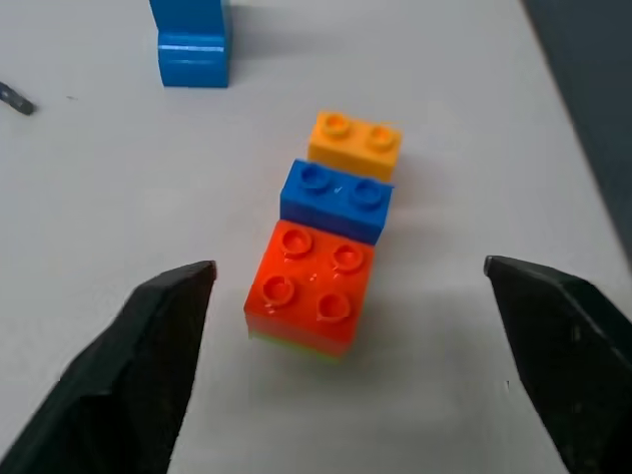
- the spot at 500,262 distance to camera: 9.7 centimetres
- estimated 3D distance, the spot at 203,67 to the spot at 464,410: 18.2 centimetres
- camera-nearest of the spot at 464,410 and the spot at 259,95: the spot at 464,410
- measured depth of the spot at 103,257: 15.6 centimetres
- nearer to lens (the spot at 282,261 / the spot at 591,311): the spot at 591,311
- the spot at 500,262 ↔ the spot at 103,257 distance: 14.2 centimetres
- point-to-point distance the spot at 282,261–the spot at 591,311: 7.7 centimetres
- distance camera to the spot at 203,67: 18.6 centimetres
